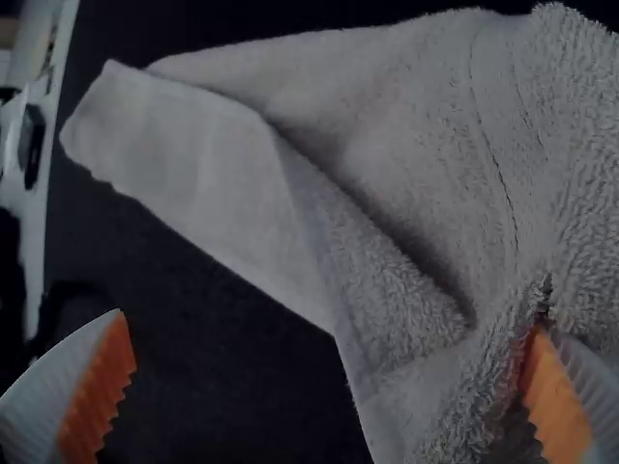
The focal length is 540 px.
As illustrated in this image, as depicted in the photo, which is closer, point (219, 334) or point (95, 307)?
point (219, 334)

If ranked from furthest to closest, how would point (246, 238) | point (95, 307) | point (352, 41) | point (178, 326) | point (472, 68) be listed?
point (95, 307)
point (178, 326)
point (246, 238)
point (352, 41)
point (472, 68)

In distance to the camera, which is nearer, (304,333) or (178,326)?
(304,333)

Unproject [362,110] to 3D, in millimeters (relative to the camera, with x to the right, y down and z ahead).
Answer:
(16, -46, 182)

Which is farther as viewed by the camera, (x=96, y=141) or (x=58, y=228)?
(x=58, y=228)

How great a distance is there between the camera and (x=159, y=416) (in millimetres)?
342

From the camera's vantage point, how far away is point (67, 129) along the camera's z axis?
34.3cm

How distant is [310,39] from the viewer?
206 mm

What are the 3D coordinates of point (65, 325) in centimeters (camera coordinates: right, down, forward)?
(-27.3, 9.1, 51.6)

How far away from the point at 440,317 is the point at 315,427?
0.390 feet

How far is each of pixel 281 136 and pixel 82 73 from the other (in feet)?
1.276

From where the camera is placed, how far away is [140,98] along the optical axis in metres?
0.306

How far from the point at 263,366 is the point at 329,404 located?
0.046 metres

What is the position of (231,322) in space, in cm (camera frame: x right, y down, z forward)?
(-4.4, 4.1, 27.1)

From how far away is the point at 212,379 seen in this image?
0.941 feet

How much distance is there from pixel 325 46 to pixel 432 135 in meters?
0.069

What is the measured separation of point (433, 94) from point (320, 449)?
0.156 meters

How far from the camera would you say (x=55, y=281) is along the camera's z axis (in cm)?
54.3

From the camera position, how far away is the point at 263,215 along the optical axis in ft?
0.738

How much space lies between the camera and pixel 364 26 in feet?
0.648

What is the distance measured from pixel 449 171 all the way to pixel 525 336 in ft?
0.174

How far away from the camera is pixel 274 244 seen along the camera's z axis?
8.75 inches

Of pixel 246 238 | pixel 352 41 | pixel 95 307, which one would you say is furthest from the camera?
pixel 95 307
